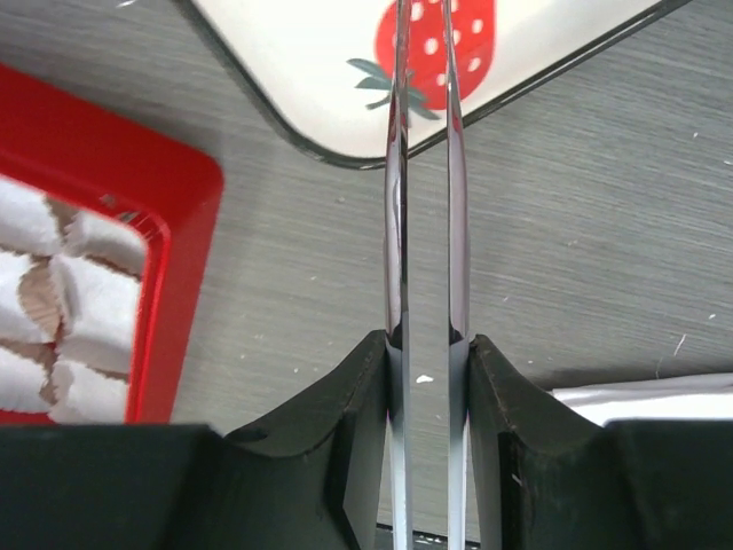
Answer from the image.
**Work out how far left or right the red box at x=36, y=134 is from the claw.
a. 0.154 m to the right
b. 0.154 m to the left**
b.

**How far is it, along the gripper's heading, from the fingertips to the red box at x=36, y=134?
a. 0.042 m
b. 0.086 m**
b.

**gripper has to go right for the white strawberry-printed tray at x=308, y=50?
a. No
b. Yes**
a.

